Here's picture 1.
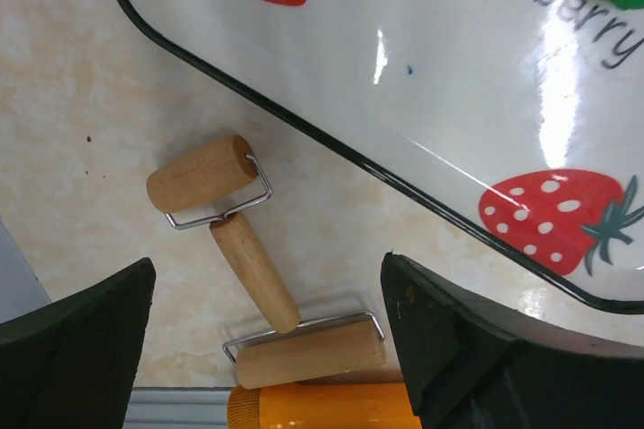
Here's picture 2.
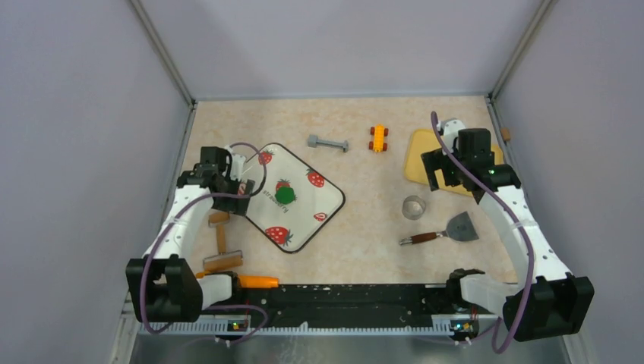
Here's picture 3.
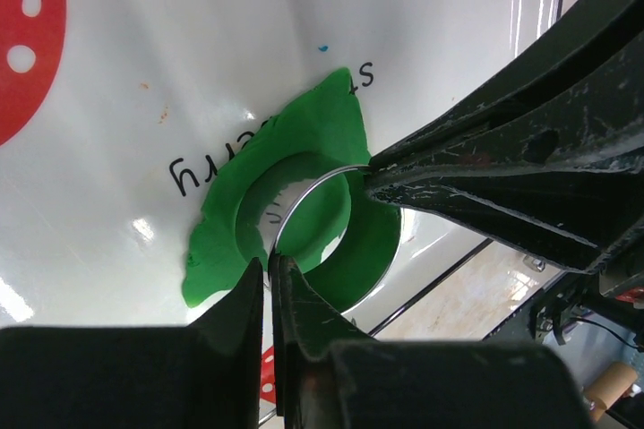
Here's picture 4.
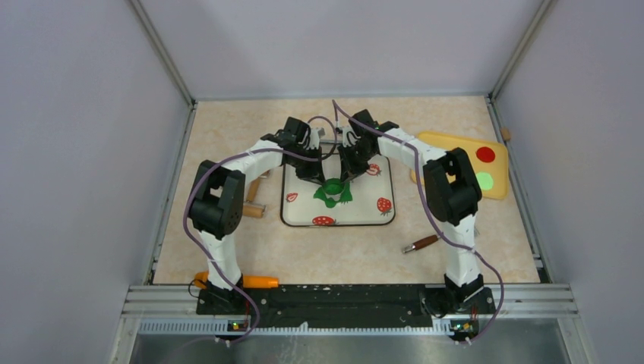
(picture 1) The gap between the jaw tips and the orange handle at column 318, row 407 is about 189 millimeters.
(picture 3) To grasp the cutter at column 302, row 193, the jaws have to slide right.
